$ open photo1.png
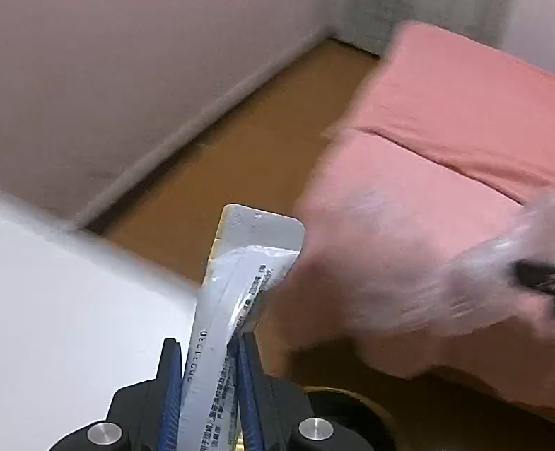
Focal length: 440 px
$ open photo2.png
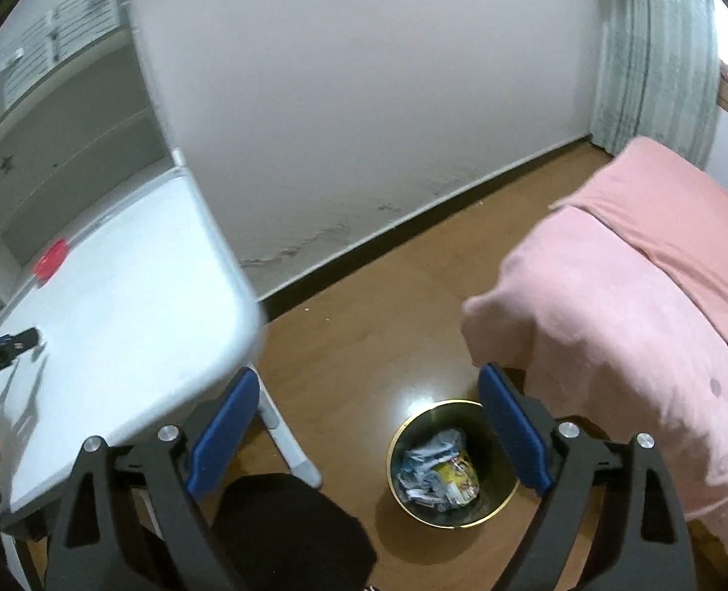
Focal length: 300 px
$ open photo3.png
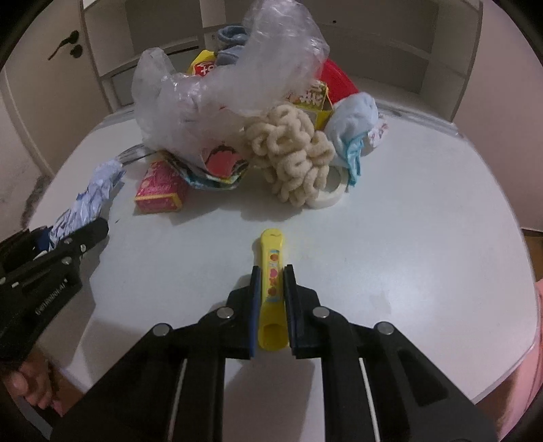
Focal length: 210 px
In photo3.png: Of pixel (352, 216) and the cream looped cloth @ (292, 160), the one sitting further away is pixel (352, 216).
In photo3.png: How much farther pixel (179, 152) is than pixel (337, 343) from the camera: 8cm.
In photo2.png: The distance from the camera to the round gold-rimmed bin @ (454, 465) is 58cm.
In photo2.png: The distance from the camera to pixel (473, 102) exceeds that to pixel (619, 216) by 41cm.
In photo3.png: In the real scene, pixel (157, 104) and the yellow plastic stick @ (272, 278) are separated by 16cm, point to point.
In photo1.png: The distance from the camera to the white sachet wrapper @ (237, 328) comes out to 12cm.
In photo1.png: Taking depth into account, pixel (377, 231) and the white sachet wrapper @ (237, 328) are 55cm apart.
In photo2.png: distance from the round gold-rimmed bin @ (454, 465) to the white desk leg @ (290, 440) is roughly 42cm
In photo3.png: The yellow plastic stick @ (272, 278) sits 12cm from the camera.
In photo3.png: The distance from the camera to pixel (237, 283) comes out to 13cm.
